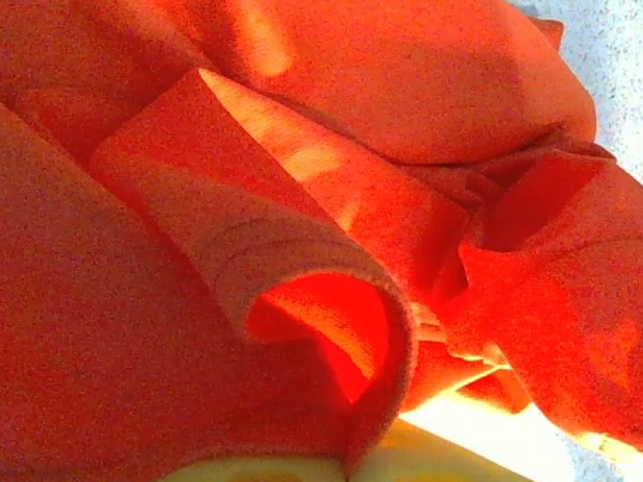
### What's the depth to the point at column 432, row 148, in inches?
10.1

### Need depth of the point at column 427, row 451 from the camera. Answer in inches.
2.9

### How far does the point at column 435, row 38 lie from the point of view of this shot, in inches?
9.6

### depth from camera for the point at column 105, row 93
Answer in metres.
0.186

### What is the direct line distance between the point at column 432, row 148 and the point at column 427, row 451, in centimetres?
19.9

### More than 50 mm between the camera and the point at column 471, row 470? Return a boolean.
True

